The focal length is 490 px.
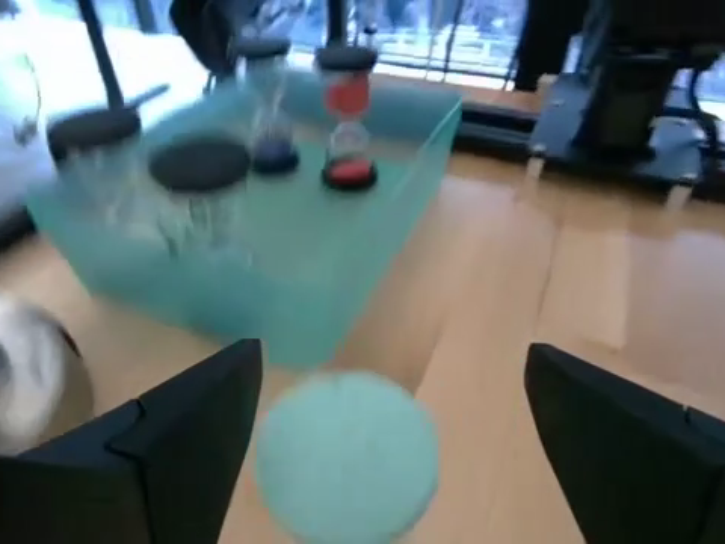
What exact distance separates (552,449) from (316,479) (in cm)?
5.1

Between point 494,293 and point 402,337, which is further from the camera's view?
point 494,293

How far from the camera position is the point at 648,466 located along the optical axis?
6.9 centimetres

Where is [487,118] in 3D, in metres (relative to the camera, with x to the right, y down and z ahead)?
(0.118, -0.145, 0.467)

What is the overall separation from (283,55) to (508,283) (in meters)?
0.237

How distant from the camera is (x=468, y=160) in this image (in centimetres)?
43.9

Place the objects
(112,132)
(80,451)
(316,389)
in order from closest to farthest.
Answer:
(80,451) → (316,389) → (112,132)

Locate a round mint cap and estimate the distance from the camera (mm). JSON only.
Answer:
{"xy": [345, 452], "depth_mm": 114}

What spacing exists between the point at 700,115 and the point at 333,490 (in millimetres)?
436

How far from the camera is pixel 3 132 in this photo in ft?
8.140

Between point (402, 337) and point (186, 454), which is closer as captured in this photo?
point (186, 454)

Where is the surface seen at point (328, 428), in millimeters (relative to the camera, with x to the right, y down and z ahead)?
(-8, 38, 119)

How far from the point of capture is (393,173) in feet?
1.358

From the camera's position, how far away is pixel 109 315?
11.14 inches

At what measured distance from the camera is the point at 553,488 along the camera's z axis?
8.17 inches

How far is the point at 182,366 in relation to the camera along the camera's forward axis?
0.836 feet

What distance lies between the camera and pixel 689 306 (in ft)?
0.973

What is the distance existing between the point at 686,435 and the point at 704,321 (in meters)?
0.270
